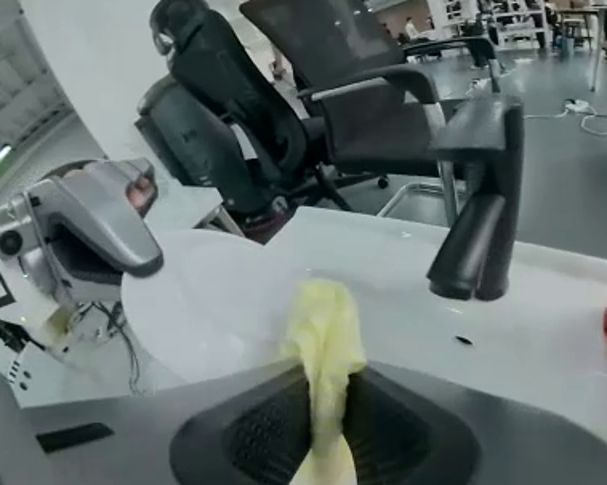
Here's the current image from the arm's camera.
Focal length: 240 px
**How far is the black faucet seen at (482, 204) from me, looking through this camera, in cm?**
12.3 centimetres

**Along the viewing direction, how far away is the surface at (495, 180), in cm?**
12.1 centimetres

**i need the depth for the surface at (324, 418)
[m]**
0.092 metres

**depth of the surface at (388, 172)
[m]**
0.585 metres

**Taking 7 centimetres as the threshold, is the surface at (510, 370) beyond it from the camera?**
yes

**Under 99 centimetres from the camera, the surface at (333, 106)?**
yes

